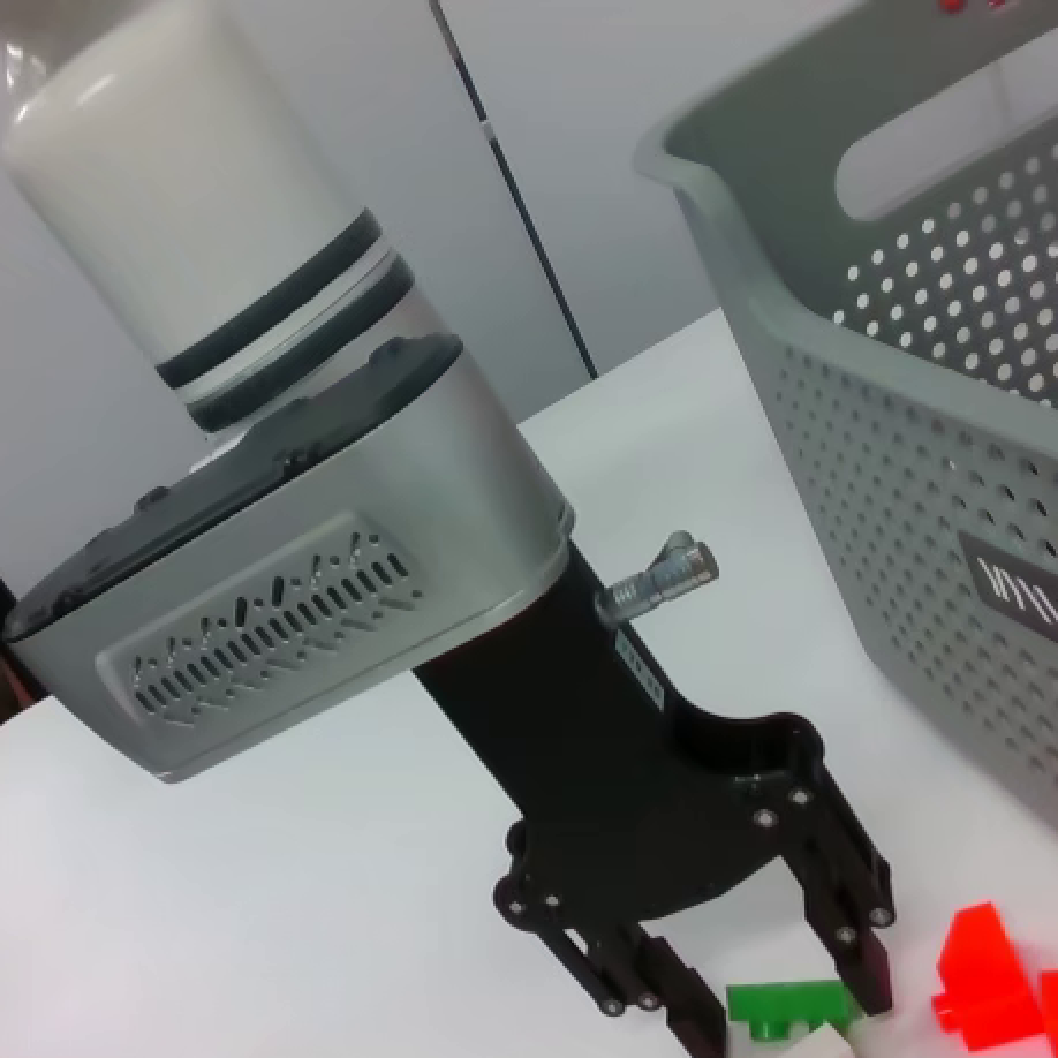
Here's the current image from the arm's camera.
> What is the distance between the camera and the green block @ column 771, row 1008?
373mm
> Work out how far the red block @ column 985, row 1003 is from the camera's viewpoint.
342mm
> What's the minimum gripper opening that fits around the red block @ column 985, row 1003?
19mm
